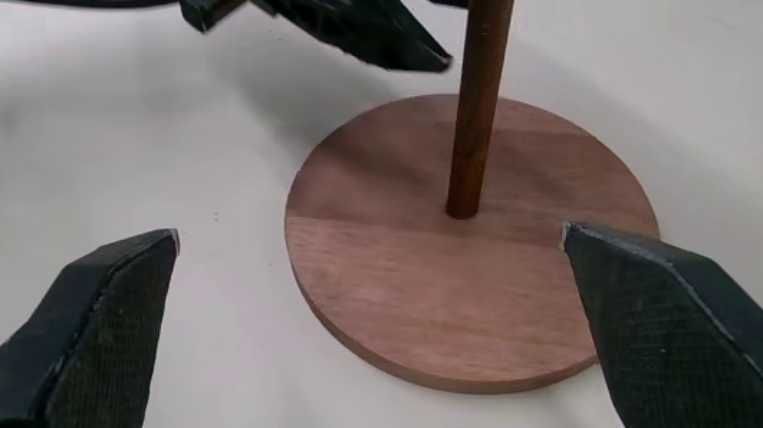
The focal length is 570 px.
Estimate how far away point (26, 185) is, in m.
0.27
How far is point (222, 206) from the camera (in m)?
0.24
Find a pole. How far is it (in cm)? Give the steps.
Pixel: (490, 23)
Edges: (466, 29), (508, 36)
Span in pixels = √((508 − 466)² + (36 − 29)²) = 43 px
Real span ≈ 1.2 cm
Distance = focal length × real span / span in pixels = 570 × 1.2 / 43 = 15.9 cm
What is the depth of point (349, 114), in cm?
27.6
